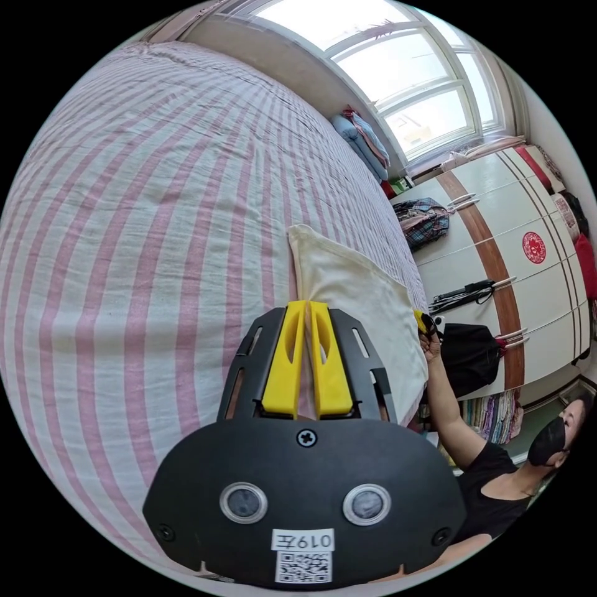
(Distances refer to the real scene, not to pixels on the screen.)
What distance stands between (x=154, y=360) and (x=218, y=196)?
0.899 ft

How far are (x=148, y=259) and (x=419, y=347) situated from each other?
116.0 cm

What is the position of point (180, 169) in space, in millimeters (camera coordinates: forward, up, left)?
(205, 229, 209)

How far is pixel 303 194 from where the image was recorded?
46.3 centimetres

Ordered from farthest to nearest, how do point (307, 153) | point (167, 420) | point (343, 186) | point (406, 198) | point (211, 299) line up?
point (406, 198), point (343, 186), point (307, 153), point (211, 299), point (167, 420)

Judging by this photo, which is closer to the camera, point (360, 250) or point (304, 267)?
point (304, 267)

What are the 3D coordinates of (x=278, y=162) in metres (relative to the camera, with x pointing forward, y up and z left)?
(0.438, 0.432, 0.068)

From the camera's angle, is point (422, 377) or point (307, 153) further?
point (422, 377)

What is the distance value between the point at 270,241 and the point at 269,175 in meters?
0.226

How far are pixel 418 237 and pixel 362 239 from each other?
104.64 inches

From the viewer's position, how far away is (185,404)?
153 mm

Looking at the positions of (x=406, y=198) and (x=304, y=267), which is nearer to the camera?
(x=304, y=267)

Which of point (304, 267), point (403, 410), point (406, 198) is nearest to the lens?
point (304, 267)

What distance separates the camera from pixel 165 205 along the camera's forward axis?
185 mm

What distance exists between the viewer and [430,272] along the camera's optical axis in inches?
102.08

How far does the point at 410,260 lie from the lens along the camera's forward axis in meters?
1.600

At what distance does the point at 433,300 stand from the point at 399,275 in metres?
2.193

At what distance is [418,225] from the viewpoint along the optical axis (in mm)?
2395

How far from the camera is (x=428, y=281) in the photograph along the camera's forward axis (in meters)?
2.614

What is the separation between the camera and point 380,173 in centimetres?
209.7

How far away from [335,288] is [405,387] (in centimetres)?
53.4

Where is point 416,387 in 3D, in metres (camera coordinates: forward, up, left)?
(0.657, -0.399, -0.546)

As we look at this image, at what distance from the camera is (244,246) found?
0.273 m
